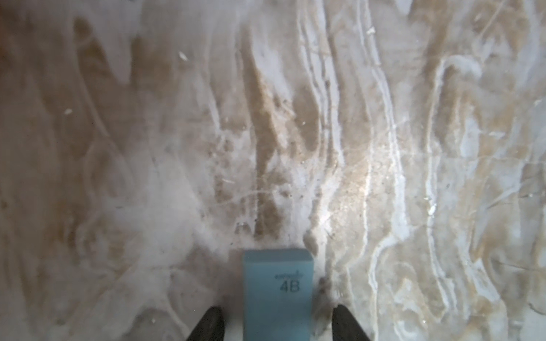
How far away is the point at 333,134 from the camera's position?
87mm

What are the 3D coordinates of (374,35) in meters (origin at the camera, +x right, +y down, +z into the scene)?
(0.034, -0.042, 0.083)

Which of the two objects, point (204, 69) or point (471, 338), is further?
point (471, 338)

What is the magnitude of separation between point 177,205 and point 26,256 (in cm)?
5.5

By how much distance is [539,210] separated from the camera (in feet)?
0.320

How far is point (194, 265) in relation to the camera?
92 mm

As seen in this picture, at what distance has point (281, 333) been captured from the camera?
87 millimetres

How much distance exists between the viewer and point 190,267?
9.2cm

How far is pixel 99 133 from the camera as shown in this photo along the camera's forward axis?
0.082 m

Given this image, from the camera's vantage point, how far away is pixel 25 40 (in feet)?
0.253

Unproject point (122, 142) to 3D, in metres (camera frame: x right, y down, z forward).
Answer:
(-0.050, -0.009, 0.083)

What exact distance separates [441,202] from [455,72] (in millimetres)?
45

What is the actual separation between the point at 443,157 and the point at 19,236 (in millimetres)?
153

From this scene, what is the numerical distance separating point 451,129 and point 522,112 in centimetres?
2.8

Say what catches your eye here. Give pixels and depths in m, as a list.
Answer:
- blue-grey rectangular eraser (276, 330): 0.087 m

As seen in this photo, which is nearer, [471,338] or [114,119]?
[114,119]

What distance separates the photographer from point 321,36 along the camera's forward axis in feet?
0.269
